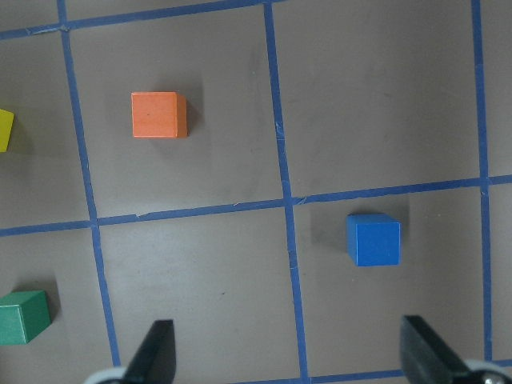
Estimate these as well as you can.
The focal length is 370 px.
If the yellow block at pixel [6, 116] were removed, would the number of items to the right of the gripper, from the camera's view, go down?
No
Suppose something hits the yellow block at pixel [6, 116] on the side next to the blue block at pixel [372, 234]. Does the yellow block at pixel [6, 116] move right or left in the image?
Left
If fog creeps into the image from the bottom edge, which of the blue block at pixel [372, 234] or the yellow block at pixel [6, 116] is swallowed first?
The blue block
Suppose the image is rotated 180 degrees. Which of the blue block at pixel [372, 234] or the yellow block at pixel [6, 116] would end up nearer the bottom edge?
The yellow block
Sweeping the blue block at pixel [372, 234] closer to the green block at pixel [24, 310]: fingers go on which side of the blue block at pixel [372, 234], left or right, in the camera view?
Right
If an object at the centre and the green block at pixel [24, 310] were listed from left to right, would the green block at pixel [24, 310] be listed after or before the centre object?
Before
